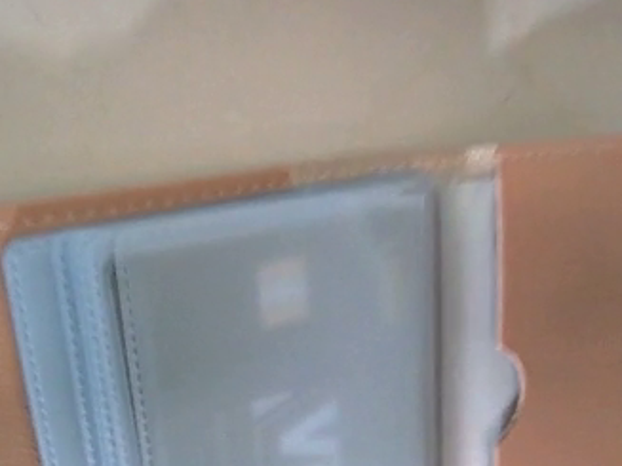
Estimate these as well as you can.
[request] What's farther from the viewpoint: the surface at (x=92, y=347) or the surface at (x=586, y=284)?
[reply] the surface at (x=586, y=284)
[request] What's the depth to the surface at (x=109, y=436)?
[reply] around 4.5 in
[request] the pale credit card at (x=288, y=417) vs the surface at (x=444, y=430), which is further away
[reply] the surface at (x=444, y=430)
[request] Distance of the surface at (x=470, y=231) from the lens?
[reply] around 5.9 in
[request] What distance is the surface at (x=141, y=362) from the camera at?
[reply] around 4.5 in
